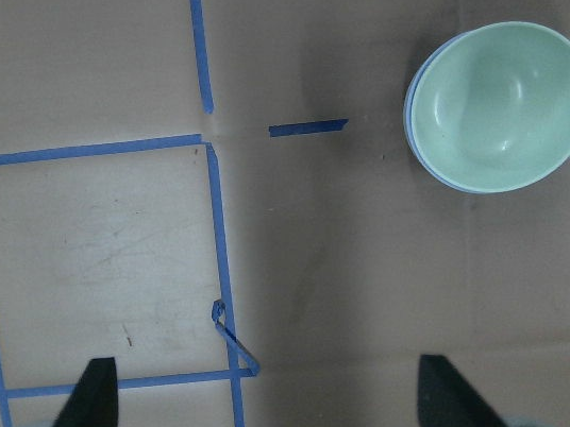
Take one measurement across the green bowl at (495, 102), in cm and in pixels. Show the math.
Physical span ≈ 13.2 cm
Opposite edges: (486, 26), (486, 193)
Span in pixels = 193 − 26 = 167 px
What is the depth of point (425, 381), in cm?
13.9
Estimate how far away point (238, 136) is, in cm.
45.8
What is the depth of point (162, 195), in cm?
46.7
